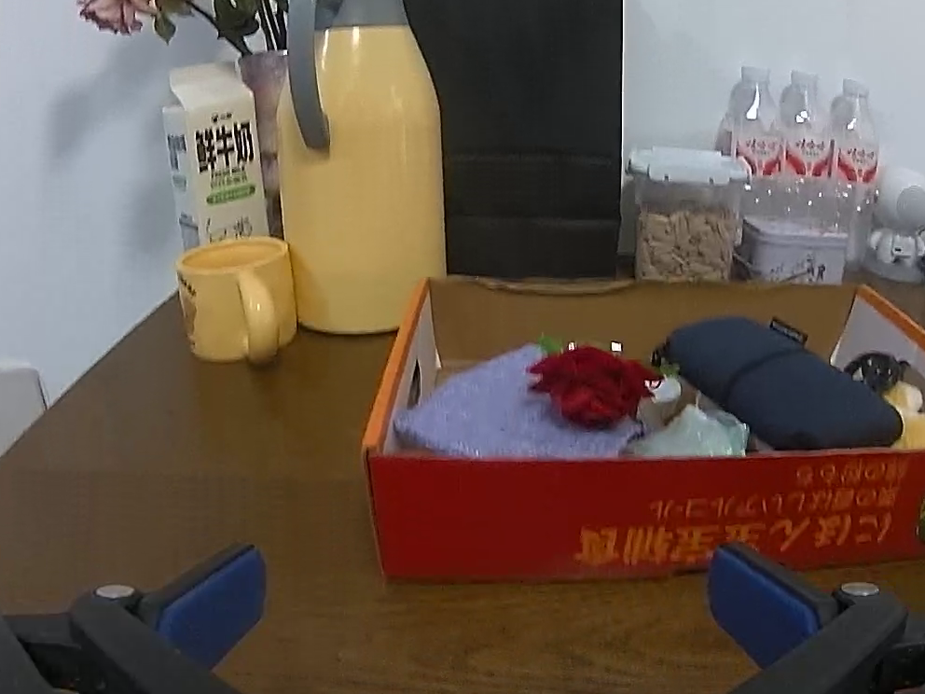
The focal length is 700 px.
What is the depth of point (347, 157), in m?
0.508
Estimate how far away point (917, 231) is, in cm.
70.9
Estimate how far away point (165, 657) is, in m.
0.074
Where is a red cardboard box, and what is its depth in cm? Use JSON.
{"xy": [690, 515], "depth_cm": 28.3}
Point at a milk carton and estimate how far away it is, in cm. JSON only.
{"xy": [214, 165], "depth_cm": 58.9}
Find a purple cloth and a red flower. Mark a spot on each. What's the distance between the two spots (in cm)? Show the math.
Purple cloth: pixel (494, 412), depth ≈ 33.3 cm
Red flower: pixel (587, 384), depth ≈ 31.5 cm
Offset across the image ≈ 4.4 cm
Depth offset = 33.3 − 31.5 = 1.8 cm
Straight-line distance = √(offset across the image² + depth offset²) = √(4.4² + 1.8²) = 4.8 cm
